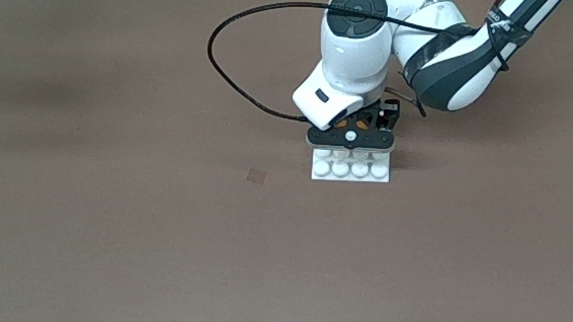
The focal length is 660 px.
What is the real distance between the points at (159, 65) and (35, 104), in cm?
22.3
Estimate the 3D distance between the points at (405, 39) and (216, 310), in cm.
53.2
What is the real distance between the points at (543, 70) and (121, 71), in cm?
75.0
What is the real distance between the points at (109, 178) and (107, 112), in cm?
12.2
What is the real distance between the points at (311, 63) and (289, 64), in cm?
4.0
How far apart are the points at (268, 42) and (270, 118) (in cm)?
15.1
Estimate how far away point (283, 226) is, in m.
1.084
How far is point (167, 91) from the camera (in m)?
1.164
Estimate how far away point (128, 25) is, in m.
1.204
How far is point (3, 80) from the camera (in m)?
1.170
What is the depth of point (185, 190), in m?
1.104
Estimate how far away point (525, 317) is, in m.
1.032
